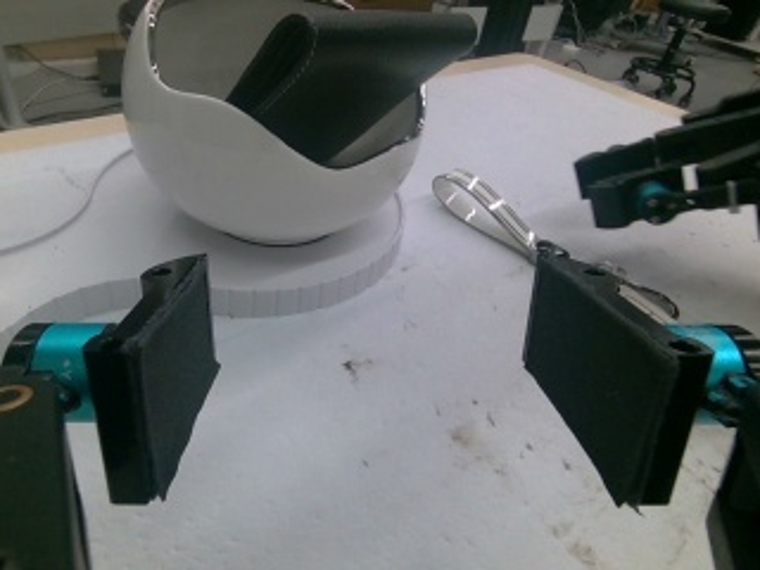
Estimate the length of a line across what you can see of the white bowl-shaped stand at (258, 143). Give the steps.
Actual size ≈ 12.1 cm
Endpoints: (124, 99), (397, 189)
Size in pixels = √((397 - 124)² + (189 - 99)²) = 287 px
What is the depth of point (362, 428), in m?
0.191
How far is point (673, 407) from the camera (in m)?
0.071
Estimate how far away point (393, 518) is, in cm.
16.6
